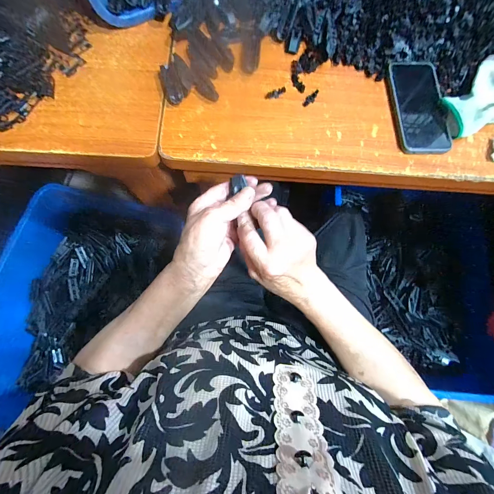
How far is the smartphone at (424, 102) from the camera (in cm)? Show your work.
Edges: (412, 62), (428, 154)
True size across the view ≈ 14.8 cm
Apparent size = sqrt((428 - 412)^2 + (154 - 62)^2) = 93 px
Focal length ≈ 260 px
Distance from the camera = focal length * true size / apparent size = 260 * 14.8 / 93 = 41.4 cm
